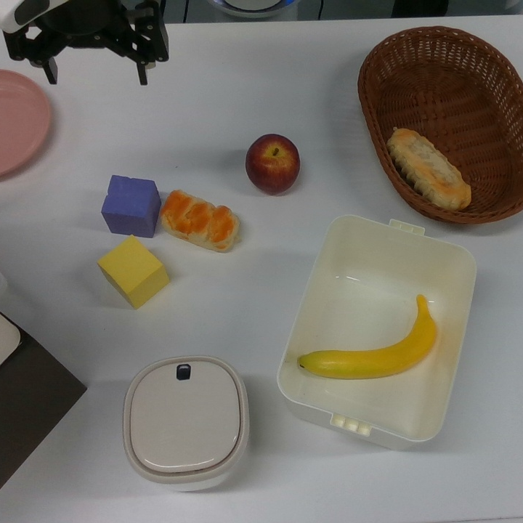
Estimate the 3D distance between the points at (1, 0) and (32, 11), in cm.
2.4
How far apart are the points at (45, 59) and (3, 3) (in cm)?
16.2
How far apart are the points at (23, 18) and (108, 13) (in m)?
0.088
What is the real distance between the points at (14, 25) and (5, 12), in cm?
1.6
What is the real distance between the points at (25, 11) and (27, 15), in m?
0.004
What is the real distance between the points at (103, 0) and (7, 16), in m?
0.092
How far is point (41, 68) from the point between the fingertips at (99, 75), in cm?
5.8
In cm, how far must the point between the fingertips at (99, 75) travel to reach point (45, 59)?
6.3
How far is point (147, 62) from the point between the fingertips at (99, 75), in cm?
7.1
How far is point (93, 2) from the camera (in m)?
0.544
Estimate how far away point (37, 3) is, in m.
0.499
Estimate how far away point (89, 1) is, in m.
0.539
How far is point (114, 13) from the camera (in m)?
0.578
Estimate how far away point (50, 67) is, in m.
0.660
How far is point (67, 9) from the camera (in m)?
0.539
